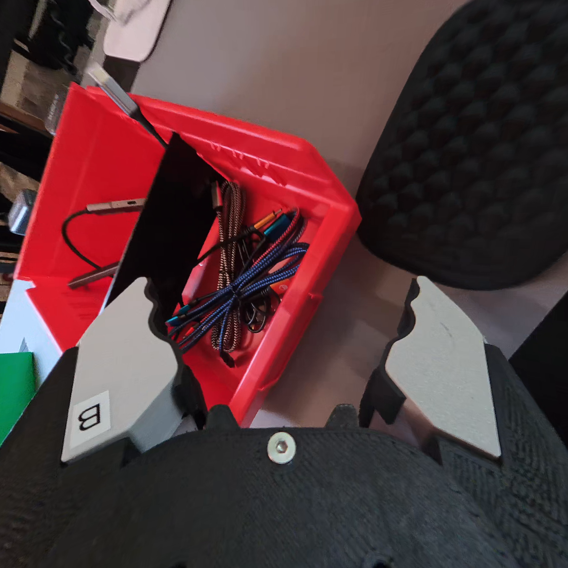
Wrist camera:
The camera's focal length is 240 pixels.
Check which of the grey hub seen at (115,203) and the red bin seen at (245,144) is farther from the camera. Reply in plain English.
Answer:
Of the grey hub seen at (115,203) and the red bin seen at (245,144), the one farther from the camera is the grey hub.
Check which of the black divider seen at (172,221) and point (2,219) is farther from the camera. Reply in plain English.
Answer:
Of the black divider seen at (172,221) and point (2,219), the one farther from the camera is point (2,219).
Check which of point (383,558) and point (335,206) is farther from the camera. Reply in plain English.
Answer:
Of point (383,558) and point (335,206), the one farther from the camera is point (335,206).
Check which of point (242,154) and point (143,227) is farther from the camera. Reply in plain English.
Answer:
Of point (242,154) and point (143,227), the one farther from the camera is point (143,227).
Check which of point (454,57) and point (340,24) is farther from the camera. Reply in plain English.
Answer:
Of point (454,57) and point (340,24), the one farther from the camera is point (340,24).
Calculate the distance from the black divider seen at (172,221) to the red bin seen at (245,144). Report lengths in inches. Round it. Reply in plain English.
Answer:
The straight-line distance between the black divider seen at (172,221) and the red bin seen at (245,144) is 5 inches.
